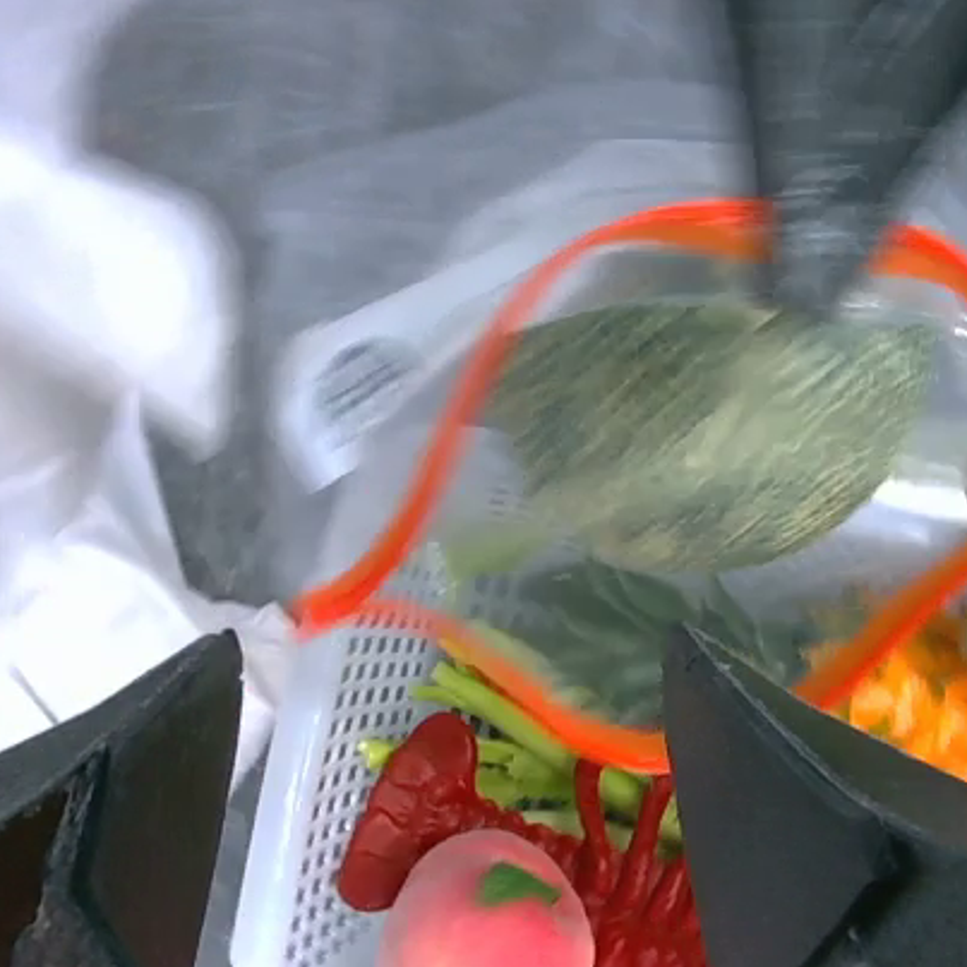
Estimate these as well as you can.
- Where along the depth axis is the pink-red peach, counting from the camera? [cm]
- about 29.5cm
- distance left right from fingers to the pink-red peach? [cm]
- right by 0.9cm
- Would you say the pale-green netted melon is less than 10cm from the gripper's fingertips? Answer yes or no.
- yes
